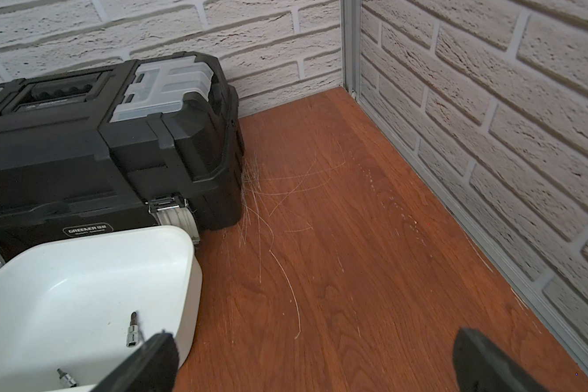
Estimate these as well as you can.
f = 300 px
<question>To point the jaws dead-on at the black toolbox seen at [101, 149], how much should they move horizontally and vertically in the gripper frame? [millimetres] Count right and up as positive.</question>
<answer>[-234, -25]</answer>
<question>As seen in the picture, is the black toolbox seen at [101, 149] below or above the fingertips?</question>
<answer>above</answer>
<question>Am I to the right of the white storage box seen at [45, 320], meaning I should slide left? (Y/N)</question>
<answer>Y</answer>
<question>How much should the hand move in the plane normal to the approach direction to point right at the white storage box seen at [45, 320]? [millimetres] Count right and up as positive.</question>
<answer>[-340, -220]</answer>
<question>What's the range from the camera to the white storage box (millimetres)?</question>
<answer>367</answer>
